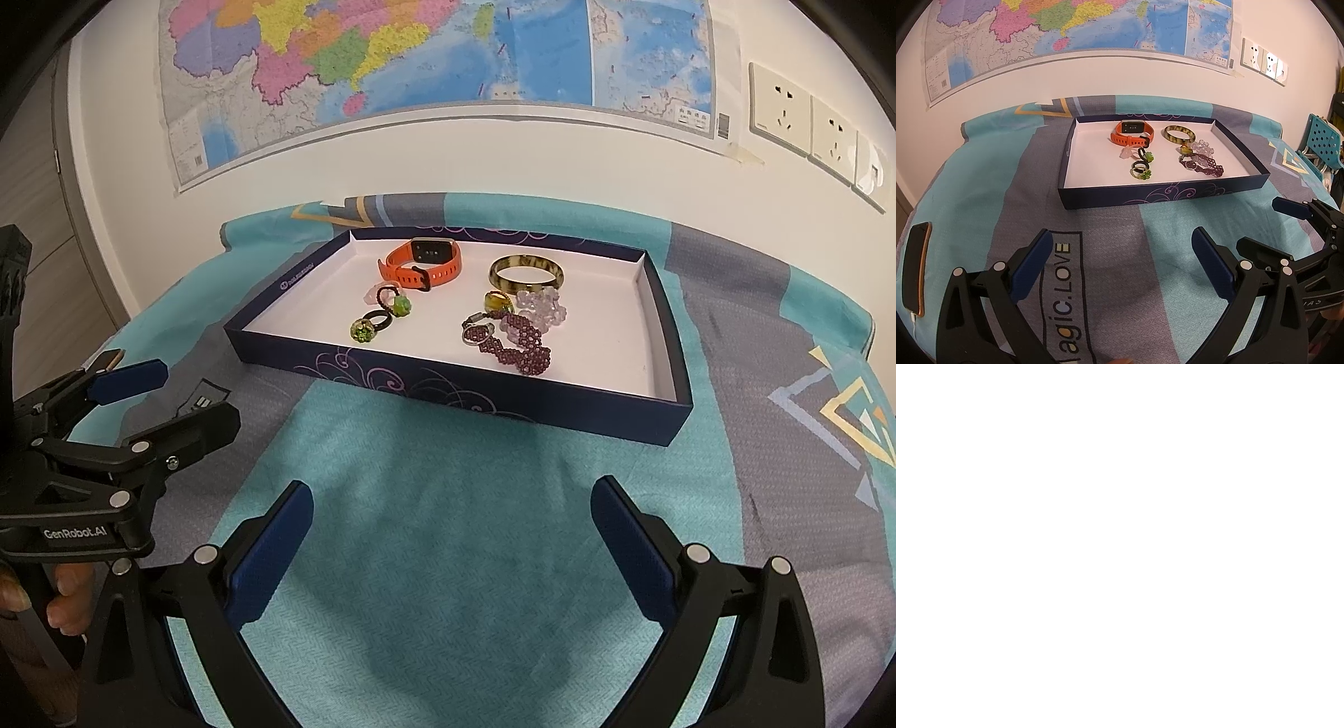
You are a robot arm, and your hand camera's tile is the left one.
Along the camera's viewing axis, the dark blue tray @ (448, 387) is 17.2cm out.
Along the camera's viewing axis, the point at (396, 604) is 11.4cm out.
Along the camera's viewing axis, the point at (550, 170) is 30.4cm out.
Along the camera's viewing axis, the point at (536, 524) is 13.3cm out.
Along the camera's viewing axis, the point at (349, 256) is 34.0cm out.
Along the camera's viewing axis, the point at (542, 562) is 12.1cm out.
